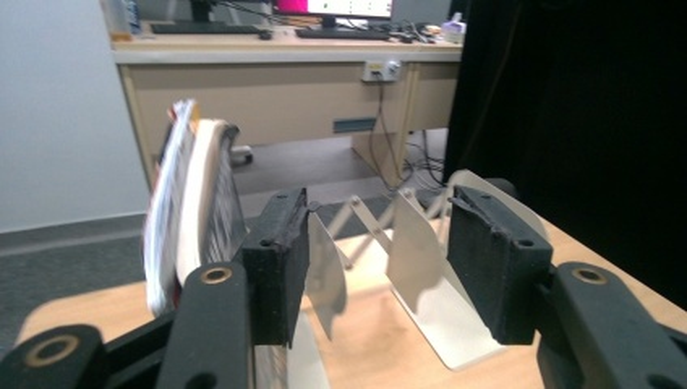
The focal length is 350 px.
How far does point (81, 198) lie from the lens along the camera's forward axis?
1376 millimetres

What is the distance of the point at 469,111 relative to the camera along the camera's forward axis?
1.518m

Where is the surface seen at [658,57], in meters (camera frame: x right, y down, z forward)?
(0.944, -0.412, 1.050)

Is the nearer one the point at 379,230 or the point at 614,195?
the point at 379,230

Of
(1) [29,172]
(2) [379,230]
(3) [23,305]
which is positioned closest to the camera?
(2) [379,230]

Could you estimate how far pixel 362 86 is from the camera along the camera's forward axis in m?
1.590

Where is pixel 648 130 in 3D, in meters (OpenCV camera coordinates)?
(0.954, -0.201, 1.092)

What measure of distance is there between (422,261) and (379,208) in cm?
138.9

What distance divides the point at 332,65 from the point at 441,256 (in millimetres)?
1292

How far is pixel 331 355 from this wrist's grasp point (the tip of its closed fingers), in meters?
0.331

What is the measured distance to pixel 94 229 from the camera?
144.5 centimetres

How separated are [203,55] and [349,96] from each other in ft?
2.055

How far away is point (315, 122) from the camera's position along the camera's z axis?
159.9 cm

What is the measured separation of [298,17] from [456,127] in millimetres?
999

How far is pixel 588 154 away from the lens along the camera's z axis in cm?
130.2

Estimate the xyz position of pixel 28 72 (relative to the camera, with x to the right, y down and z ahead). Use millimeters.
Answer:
(-1004, -389, 1108)

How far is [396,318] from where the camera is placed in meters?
0.445

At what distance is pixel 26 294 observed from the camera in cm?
119.2

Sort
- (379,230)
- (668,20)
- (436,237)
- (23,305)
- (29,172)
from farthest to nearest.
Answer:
(29,172), (23,305), (668,20), (379,230), (436,237)

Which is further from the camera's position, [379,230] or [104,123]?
[104,123]

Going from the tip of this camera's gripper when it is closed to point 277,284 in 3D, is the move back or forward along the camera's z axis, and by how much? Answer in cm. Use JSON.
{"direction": "back", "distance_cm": 4.1}

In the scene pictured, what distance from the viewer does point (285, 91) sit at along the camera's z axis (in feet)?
4.822

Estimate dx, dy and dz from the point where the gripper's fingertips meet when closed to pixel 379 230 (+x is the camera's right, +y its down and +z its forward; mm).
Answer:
(35, 38, 326)

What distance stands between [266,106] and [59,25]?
698 millimetres

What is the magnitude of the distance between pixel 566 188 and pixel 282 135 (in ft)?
3.966

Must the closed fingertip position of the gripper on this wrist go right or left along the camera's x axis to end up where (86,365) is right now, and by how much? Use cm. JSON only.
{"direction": "left", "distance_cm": 4.6}

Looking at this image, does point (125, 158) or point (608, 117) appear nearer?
point (608, 117)
